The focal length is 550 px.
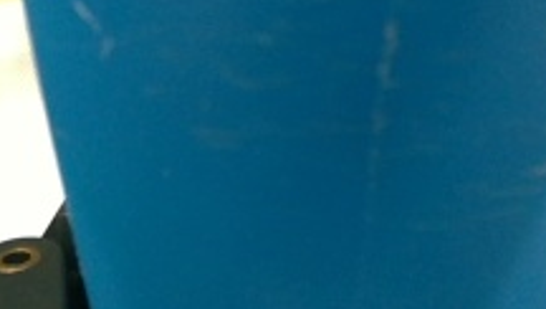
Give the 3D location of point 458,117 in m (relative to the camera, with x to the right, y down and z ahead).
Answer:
(0.014, -0.003, 0.044)

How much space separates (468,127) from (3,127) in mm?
378

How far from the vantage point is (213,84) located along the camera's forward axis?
0.042 meters

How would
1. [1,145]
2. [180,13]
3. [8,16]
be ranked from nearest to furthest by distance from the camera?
[180,13] → [1,145] → [8,16]

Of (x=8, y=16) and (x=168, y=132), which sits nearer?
(x=168, y=132)

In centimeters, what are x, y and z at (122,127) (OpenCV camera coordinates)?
(-1.3, -0.2, 4.6)

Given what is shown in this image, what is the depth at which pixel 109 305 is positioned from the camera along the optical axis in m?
0.061

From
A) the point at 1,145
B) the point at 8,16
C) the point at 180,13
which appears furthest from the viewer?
the point at 8,16

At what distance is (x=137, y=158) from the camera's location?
48mm

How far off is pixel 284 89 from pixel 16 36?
1.660 ft

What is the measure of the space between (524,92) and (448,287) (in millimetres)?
20

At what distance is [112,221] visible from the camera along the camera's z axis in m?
0.053

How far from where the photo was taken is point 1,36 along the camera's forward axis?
0.476 meters

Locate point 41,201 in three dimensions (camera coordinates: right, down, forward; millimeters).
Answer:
(-134, 27, 310)

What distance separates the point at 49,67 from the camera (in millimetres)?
48

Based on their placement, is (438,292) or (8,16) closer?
(438,292)

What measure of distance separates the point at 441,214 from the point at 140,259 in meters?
0.029

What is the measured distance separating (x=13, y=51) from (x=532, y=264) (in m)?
0.480

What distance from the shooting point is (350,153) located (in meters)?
0.045

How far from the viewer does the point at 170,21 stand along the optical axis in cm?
4.0

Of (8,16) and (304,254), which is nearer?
(304,254)

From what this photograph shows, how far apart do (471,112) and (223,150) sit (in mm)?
20

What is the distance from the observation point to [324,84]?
0.136 ft
